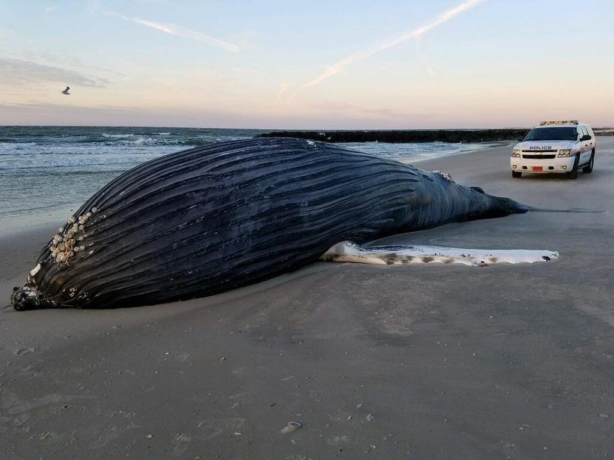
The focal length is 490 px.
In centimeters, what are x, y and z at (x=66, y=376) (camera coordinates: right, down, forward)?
(-136, 83, 280)

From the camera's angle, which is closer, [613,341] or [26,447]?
[26,447]

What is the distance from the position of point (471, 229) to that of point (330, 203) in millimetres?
2349

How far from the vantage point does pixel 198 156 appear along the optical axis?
14.0 ft

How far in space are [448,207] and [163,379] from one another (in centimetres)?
470

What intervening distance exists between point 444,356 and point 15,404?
2254mm

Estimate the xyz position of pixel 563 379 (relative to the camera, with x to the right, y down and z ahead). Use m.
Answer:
(1.25, 0.73, 2.40)

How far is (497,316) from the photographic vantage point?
125 inches

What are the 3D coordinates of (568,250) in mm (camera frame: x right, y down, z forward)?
(2485, 194, 4695)

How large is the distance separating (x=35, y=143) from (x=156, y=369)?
124 ft

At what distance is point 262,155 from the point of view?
4.50m

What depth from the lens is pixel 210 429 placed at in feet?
7.25

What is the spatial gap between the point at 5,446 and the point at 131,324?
4.55ft

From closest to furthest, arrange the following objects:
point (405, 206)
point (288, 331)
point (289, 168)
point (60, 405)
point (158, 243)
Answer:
1. point (60, 405)
2. point (288, 331)
3. point (158, 243)
4. point (289, 168)
5. point (405, 206)

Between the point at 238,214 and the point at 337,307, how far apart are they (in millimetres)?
1182

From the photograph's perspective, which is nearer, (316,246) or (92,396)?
(92,396)

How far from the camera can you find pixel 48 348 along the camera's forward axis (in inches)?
125

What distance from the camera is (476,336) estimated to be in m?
2.91

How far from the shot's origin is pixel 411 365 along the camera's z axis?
2631 mm

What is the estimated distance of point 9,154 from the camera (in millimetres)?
24391

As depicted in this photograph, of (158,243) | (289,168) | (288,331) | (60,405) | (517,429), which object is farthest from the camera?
(289,168)

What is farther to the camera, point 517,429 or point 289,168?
point 289,168

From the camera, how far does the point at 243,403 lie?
7.86ft
